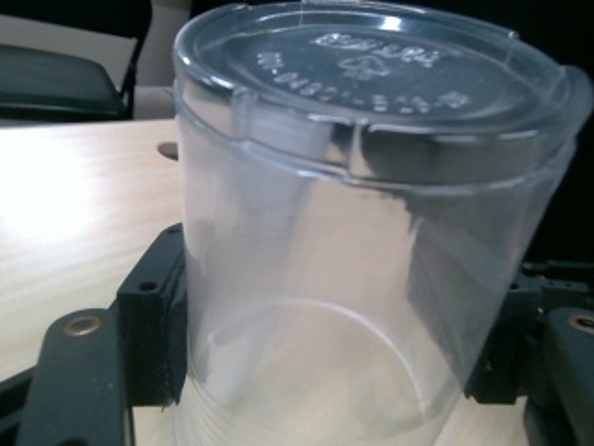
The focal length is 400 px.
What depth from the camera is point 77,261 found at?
299mm

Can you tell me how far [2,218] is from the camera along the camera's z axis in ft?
1.00

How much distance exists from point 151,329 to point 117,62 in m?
1.61

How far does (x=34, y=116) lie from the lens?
3.085 feet

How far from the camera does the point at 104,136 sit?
46.2cm

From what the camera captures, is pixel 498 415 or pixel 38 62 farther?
pixel 38 62

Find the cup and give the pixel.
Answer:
(361,231)

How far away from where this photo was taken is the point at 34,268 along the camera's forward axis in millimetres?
280

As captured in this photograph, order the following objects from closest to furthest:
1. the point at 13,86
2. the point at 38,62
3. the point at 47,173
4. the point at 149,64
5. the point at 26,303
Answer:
the point at 26,303, the point at 47,173, the point at 13,86, the point at 38,62, the point at 149,64

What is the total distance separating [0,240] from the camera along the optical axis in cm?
28.9

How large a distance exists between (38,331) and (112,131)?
30.3 cm

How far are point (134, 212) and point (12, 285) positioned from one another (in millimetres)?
127

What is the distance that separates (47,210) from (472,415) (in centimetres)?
38.6

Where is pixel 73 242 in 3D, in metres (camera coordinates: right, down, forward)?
(-0.182, 0.016, 0.313)

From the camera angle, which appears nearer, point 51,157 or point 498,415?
point 498,415

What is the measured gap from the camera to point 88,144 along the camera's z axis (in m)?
0.44

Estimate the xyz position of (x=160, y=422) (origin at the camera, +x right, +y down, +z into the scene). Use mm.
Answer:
(-78, 114, 224)

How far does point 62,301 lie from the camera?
26.7cm
